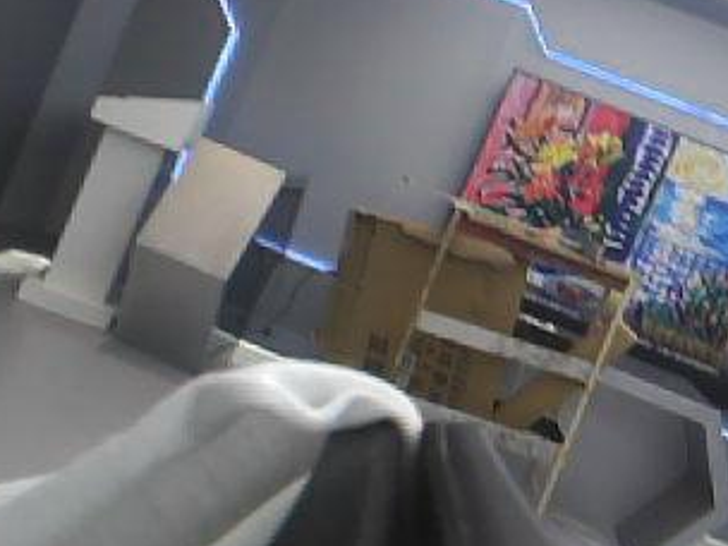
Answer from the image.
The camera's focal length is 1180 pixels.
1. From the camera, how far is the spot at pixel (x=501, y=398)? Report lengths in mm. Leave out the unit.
4730
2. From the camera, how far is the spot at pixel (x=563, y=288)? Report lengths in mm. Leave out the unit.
4821
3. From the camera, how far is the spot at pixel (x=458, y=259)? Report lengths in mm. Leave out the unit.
4504
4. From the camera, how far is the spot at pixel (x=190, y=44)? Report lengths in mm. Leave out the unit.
5909
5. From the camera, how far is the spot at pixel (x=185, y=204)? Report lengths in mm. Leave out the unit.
5041
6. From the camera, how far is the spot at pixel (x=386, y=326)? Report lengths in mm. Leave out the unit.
4526
